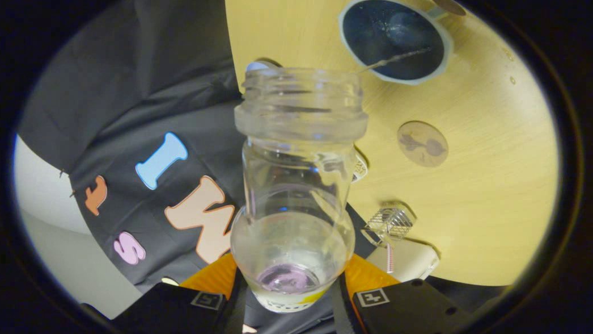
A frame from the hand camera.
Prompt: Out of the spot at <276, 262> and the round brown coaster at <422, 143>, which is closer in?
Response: the spot at <276, 262>

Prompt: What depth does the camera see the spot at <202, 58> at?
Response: 73.9 centimeters

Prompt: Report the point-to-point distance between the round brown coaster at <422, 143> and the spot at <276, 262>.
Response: 27.7 centimeters

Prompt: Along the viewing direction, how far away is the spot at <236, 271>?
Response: 9.1 centimeters

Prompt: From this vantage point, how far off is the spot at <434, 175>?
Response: 25.4 centimeters

